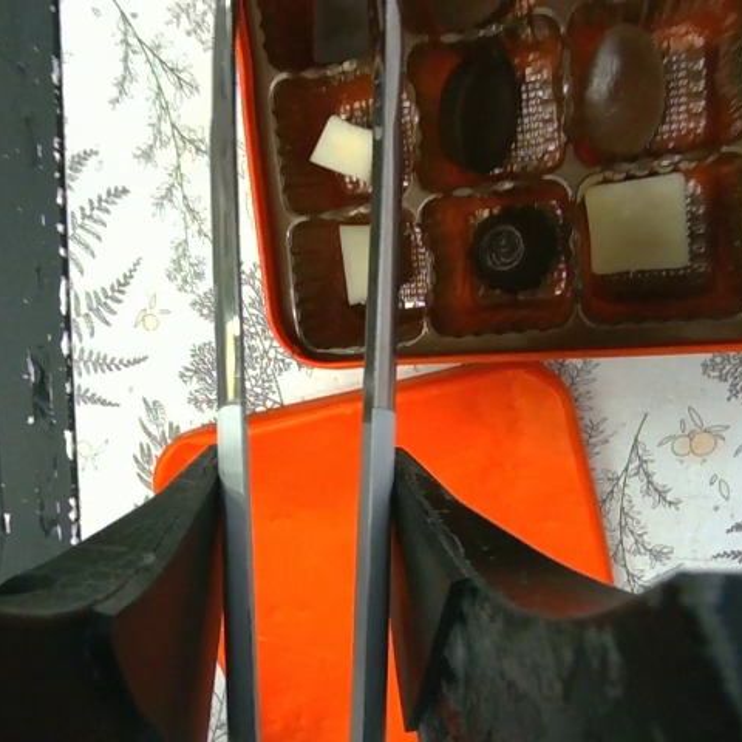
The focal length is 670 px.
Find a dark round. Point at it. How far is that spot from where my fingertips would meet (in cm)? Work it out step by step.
Where the fingertips would meet: pixel (307, 461), depth ≈ 14.9 cm
Dark round: pixel (479, 96), depth ≈ 19.9 cm
Ahead = object depth - fingertip depth = 19.9 - 14.9 = 5.0 cm
Right of the fingertips ≈ 5.1 cm
Down from the fingertips ≈ -10.3 cm
Straight-line distance = √(ahead² + right² + down²) = √(5.0² + 5.1² + (-10.3)²) = 12.5 cm
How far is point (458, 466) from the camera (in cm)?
27.7
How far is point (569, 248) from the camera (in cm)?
20.0
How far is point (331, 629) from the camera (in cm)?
31.2
